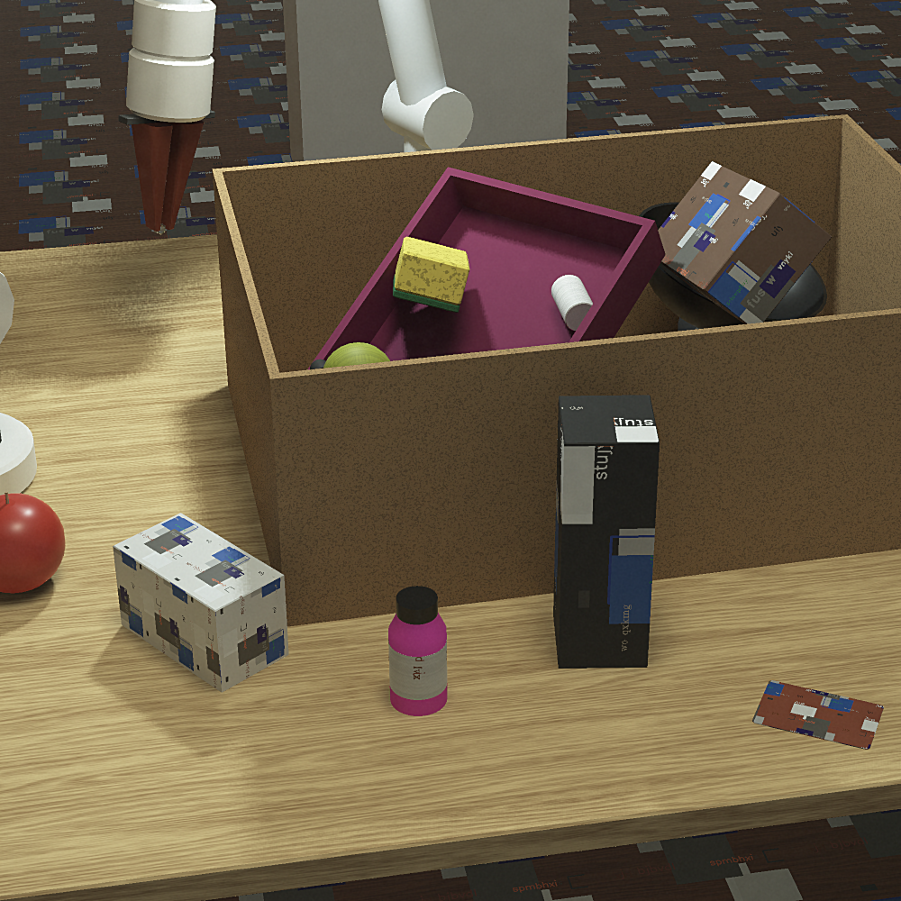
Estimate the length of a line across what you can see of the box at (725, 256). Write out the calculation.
Actual span ~ 10.1 cm
Edge pixels: (698, 292), (777, 192)
Apparent span = sqrt((777 - 698)**2 + (292 - 192)**2) = 127 px
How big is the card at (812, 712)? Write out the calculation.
Actual span ~ 8.5 cm
Edge pixels: (760, 700), (876, 728)
Apparent span = sqrt((876 - 760)**2 + (728 - 700)**2) = 119 px
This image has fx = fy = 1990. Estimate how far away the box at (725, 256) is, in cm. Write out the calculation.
Distance from the camera = focal length * actual span / apparent span = 1990 * 10.1 / 127 = 158.3 cm
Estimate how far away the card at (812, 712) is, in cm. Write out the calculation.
Distance from the camera = focal length * actual span / apparent span = 1990 * 8.5 / 119 = 142.1 cm
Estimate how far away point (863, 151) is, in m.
1.829
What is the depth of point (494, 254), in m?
1.740
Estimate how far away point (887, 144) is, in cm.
446.4
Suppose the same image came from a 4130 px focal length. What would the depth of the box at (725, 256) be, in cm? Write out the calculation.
Distance from the camera = focal length * actual span / apparent span = 4130 * 10.1 / 127 = 328.4 cm
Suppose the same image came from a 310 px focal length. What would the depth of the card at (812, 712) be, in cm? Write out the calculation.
Distance from the camera = focal length * actual span / apparent span = 310 * 8.5 / 119 = 22.1 cm
